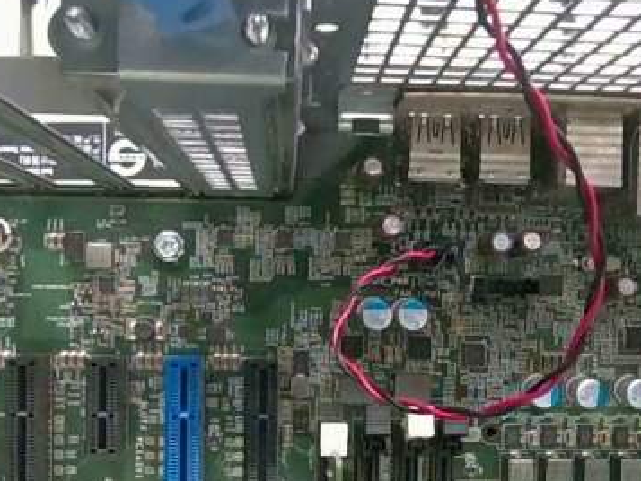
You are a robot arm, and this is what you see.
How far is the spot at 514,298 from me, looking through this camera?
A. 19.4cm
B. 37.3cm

A

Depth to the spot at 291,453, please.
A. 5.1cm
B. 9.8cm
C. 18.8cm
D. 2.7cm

C

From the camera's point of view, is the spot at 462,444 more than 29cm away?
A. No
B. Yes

A

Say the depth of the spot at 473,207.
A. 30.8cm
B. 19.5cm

B

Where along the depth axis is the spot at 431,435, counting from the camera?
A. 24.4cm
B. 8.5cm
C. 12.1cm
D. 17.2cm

D

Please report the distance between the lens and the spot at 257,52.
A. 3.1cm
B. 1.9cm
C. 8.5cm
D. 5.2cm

C

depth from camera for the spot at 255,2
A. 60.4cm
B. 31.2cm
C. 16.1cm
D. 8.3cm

D

